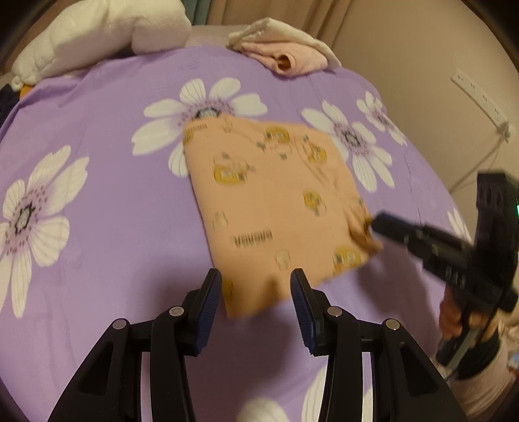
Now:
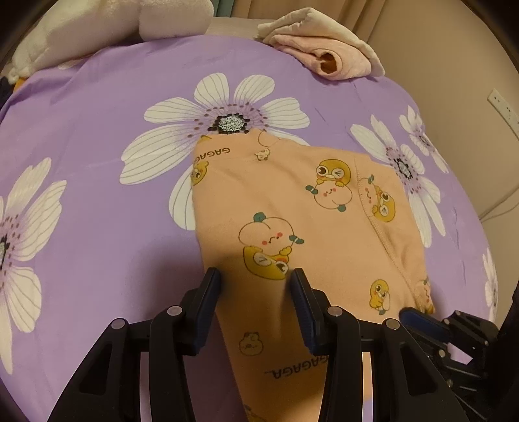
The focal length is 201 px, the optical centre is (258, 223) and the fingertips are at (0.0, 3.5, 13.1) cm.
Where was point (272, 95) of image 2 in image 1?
[238, 93]
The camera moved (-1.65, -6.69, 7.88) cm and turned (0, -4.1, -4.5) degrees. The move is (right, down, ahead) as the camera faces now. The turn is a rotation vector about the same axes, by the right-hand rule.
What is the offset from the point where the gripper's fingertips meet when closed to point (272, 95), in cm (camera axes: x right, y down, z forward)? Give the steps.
Same point in image 1: (238, 93)
Lens distortion: too large to triangulate
Depth by eye ≈ 26.5 cm
Right of the camera ≈ 2.1 cm
Down from the camera ≈ -19.7 cm
From the fingertips = (right, down, depth) − fingertips = (2.1, -19.7, 26.5) − (0.0, 3.5, 13.1) = (2.1, -23.2, 13.4) cm
Between the fingers? no
